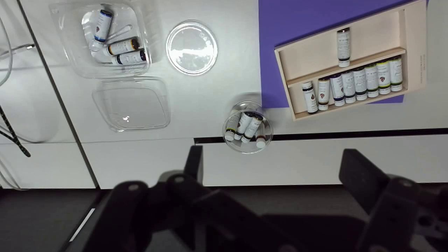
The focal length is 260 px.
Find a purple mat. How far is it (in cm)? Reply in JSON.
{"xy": [294, 21], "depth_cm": 53.9}
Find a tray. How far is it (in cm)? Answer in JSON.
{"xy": [378, 36], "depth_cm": 53.6}
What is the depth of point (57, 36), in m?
0.599
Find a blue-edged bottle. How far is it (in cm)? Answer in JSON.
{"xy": [104, 25], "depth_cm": 56.4}
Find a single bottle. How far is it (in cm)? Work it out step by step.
Position in the image: (343, 47)
Endpoints: (343, 28), (343, 67)
Size in pixels = 67 − 28 = 39 px
Physical size ≈ 7.8 cm
Depth = focal length × physical size ÷ size in pixels = 260 × 7.8 ÷ 39 = 52.0 cm
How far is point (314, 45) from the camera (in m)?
0.554
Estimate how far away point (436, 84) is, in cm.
58.0
